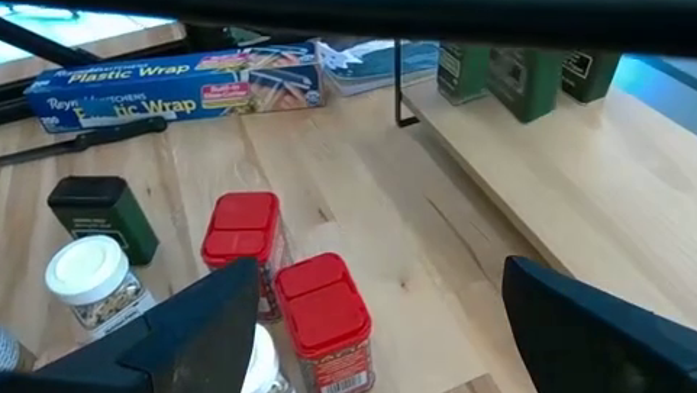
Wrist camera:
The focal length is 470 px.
After a vertical cut through the gripper's center, which piece, right or left, should I keep to hold on to the white-lidded jar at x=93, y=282?
Answer: left
The white-lidded jar would linger in the frame longest under a pan in which direction, left or right?
Answer: left
